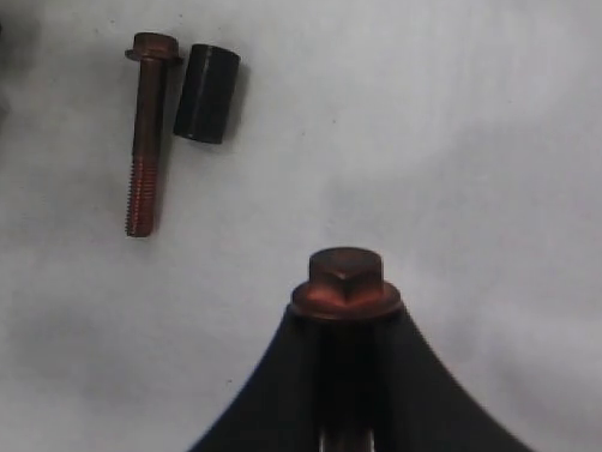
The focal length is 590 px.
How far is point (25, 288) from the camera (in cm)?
21.1
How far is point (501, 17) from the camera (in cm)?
20.6
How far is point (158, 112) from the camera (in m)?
0.206
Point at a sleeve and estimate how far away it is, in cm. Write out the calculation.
Pixel: (205, 92)
Edge pixels: (197, 140), (217, 46)
Apparent size = sqrt((217 - 197)**2 + (140 - 46)**2) = 96 px
Real size ~ 3.2 cm
Depth = focal length * real size / apparent size = 590 * 3.2 / 96 = 19.7 cm
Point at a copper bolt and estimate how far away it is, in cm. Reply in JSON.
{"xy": [347, 284], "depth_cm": 9.5}
